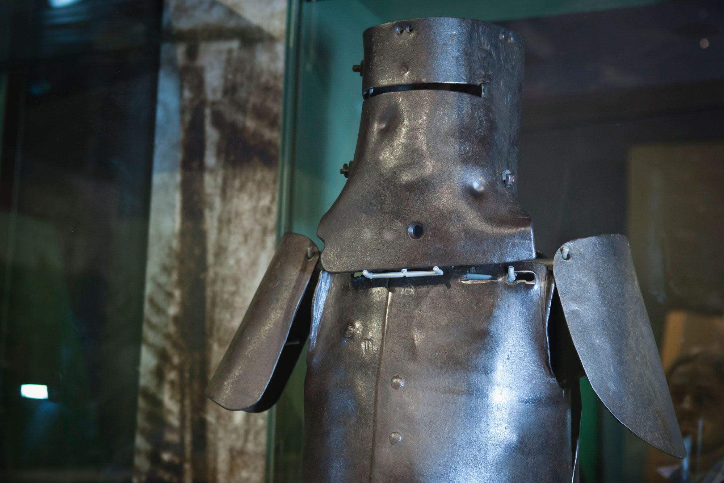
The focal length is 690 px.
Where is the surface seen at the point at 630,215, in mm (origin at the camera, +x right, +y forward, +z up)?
(764, 1977, 73)

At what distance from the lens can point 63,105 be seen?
1.92m

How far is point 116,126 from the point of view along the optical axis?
80.0 inches

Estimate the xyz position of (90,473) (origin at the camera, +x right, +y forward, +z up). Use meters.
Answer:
(-0.78, 2.00, -0.67)

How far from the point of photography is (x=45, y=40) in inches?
75.9

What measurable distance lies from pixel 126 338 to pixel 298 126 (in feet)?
2.78

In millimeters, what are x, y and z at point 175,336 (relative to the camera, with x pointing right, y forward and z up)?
(-576, 2137, -291)

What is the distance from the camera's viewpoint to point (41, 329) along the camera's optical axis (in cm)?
193

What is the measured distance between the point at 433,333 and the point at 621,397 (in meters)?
0.35

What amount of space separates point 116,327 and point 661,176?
164 cm

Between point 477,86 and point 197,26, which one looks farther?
point 197,26

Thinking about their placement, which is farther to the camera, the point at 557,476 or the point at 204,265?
the point at 204,265

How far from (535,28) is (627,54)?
0.28m

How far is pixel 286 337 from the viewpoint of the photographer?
56.1 inches

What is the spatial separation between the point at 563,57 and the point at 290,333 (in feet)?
3.94

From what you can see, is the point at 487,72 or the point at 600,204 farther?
the point at 600,204

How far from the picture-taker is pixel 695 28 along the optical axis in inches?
76.9

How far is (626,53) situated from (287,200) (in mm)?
1099

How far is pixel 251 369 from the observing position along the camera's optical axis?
140 cm

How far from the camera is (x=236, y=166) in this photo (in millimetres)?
2182

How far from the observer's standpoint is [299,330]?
1.53 m
